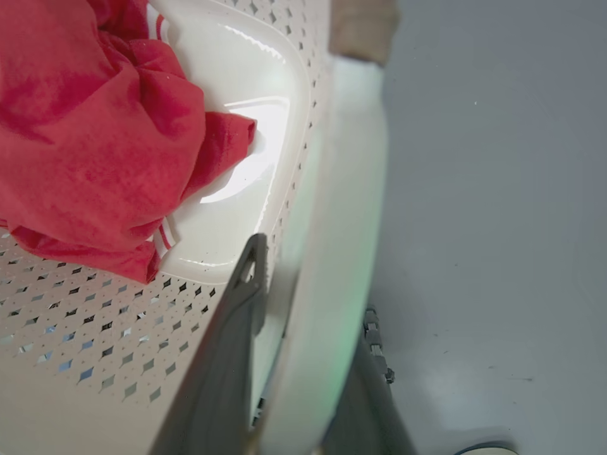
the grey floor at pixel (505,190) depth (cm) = 45.8
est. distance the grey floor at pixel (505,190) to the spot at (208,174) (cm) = 42.1
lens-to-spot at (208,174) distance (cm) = 22.4
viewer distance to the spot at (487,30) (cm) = 39.8
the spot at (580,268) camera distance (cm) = 48.1
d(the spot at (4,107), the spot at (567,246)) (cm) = 63.1
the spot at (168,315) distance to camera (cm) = 22.9
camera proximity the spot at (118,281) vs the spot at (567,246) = spot at (118,281)
